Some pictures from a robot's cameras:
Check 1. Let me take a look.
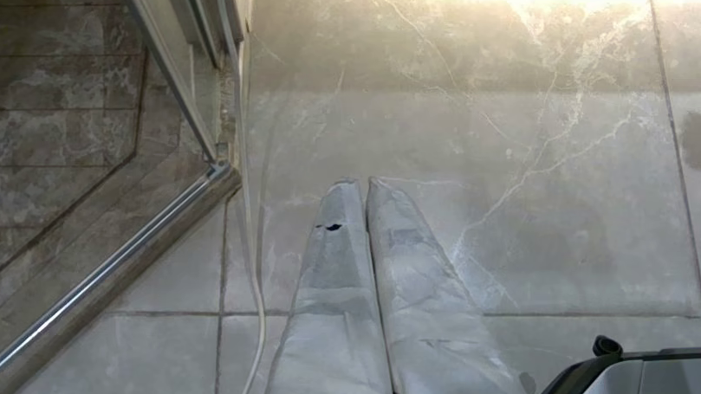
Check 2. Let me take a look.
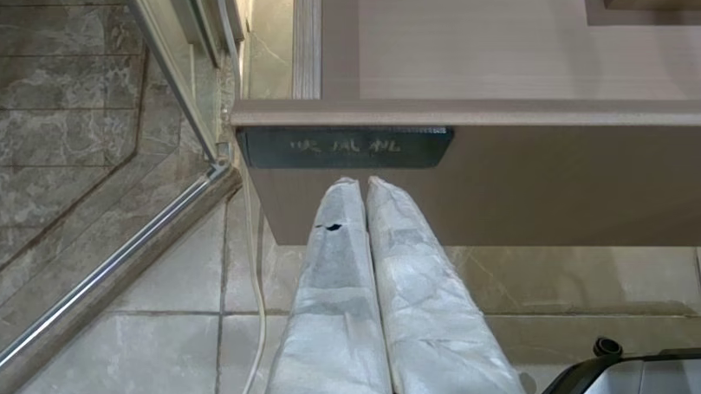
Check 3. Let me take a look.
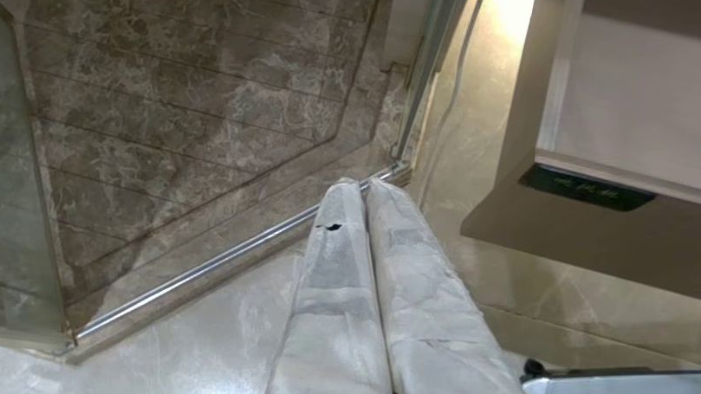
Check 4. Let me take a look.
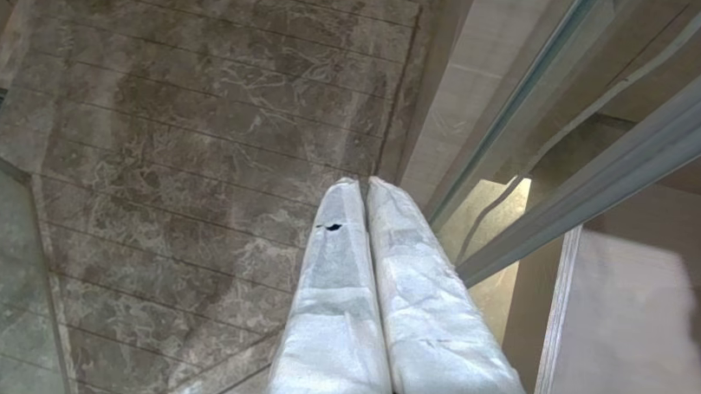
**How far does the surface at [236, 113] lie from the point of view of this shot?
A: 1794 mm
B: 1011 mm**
B

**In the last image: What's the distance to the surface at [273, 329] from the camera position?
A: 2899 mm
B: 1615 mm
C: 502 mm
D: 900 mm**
D

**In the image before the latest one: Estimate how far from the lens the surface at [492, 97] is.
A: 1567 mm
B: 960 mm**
B

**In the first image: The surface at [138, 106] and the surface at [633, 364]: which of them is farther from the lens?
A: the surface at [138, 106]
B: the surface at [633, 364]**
A

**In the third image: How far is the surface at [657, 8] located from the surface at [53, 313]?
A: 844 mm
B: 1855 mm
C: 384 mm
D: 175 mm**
A

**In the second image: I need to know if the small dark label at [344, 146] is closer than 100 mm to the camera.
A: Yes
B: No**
B

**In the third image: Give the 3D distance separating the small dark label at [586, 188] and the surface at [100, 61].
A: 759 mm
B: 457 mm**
A

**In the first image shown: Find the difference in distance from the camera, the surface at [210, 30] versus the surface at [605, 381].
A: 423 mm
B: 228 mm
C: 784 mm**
B

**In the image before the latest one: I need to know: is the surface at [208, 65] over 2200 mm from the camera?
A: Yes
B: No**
B

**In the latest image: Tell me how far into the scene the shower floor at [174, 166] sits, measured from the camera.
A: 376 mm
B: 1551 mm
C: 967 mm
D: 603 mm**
C

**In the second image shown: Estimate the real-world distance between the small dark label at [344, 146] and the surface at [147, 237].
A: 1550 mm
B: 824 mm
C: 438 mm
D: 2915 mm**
C

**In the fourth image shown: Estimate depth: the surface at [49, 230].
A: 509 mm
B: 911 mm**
B

